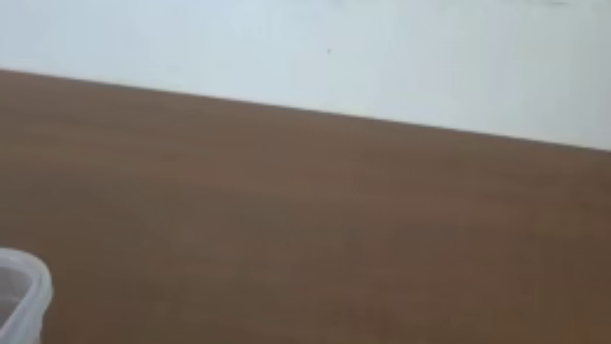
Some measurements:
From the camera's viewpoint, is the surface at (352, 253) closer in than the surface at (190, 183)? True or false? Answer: true
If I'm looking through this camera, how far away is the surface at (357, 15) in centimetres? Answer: It's roughly 60.2 centimetres from the lens.
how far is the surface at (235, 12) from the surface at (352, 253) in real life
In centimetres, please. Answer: 25.4 centimetres or so.
